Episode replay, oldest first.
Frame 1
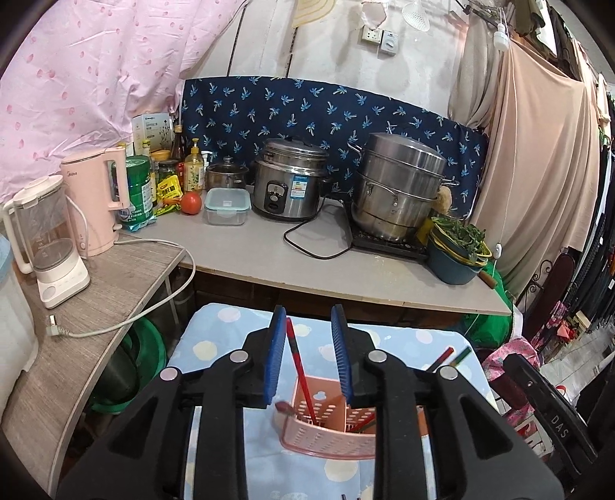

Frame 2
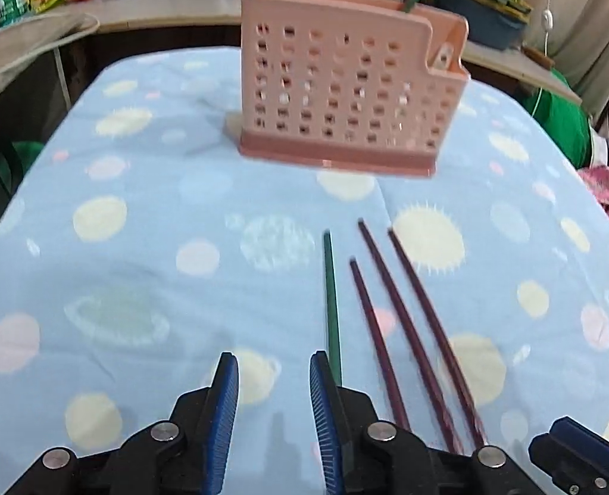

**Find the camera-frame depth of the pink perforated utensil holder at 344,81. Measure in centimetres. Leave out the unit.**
25.6

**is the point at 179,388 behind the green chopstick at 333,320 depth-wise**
No

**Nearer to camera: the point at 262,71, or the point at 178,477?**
point at 178,477

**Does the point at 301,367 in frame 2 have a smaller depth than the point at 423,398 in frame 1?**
No

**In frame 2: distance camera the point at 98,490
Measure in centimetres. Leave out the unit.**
5.6

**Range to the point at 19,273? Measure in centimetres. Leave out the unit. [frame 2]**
20.7

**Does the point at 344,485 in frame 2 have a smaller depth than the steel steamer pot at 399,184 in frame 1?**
Yes

